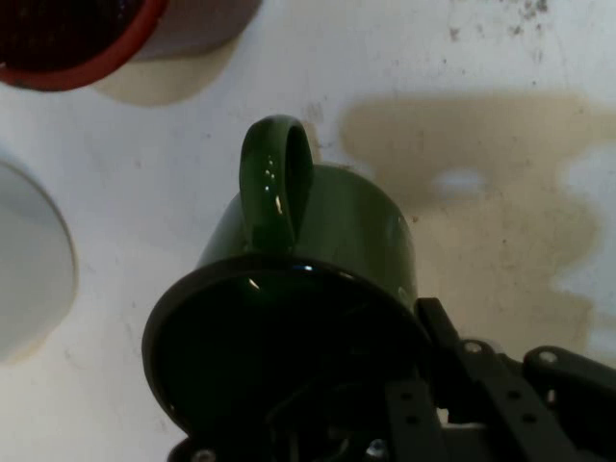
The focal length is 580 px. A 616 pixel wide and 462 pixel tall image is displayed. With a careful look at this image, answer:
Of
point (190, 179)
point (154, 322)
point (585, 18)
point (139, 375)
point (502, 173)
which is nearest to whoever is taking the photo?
point (154, 322)

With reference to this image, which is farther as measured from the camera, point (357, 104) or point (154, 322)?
point (357, 104)

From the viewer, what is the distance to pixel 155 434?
318 mm

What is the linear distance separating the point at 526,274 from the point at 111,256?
0.636ft

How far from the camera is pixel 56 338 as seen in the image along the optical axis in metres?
0.316

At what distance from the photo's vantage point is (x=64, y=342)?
315mm

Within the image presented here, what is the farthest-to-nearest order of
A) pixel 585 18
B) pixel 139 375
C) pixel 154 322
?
pixel 139 375 → pixel 585 18 → pixel 154 322

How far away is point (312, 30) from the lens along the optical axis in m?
0.232

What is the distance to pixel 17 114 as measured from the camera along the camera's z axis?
281 mm

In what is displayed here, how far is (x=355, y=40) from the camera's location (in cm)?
22.8

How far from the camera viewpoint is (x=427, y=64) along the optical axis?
0.731ft

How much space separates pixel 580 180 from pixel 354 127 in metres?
0.088

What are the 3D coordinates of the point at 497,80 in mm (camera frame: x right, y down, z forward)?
(70, -56, 218)

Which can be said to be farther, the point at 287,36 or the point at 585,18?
the point at 287,36

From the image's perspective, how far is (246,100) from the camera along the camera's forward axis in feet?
0.813

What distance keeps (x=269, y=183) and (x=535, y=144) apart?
12.7cm

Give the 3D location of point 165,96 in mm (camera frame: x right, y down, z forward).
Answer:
(-63, -59, 258)

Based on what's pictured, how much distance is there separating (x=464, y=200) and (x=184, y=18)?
0.126 metres

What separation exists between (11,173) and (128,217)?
0.062m

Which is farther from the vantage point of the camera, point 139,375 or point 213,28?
point 139,375

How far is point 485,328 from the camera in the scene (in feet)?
0.814

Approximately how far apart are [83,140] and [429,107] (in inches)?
6.31

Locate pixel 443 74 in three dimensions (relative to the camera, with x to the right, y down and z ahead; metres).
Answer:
(0.051, -0.059, 0.222)
